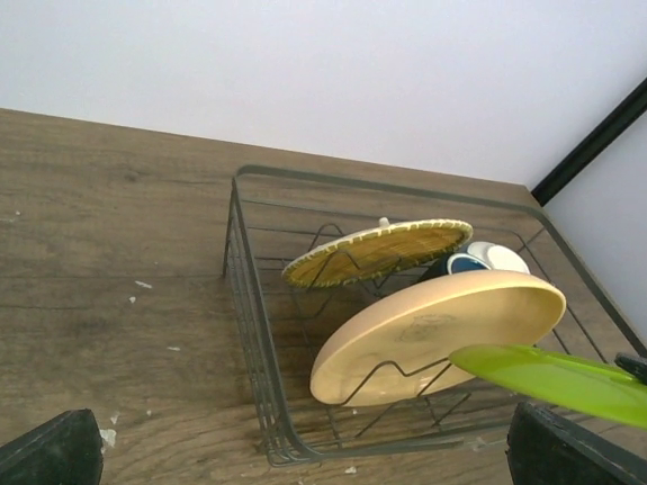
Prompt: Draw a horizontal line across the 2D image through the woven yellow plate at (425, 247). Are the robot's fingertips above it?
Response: no

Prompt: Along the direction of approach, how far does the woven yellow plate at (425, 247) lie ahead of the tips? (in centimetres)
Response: 32.1 cm

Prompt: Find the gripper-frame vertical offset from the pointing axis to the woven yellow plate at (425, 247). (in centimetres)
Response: 8.2 cm down

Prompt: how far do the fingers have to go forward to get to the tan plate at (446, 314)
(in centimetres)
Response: 22.1 cm

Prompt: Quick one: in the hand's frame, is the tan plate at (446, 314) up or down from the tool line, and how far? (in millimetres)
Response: 98 mm down

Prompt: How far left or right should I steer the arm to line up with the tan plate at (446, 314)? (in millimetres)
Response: 110 mm to the right

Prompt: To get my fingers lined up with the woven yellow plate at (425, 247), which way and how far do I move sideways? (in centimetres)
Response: 11.8 cm to the right

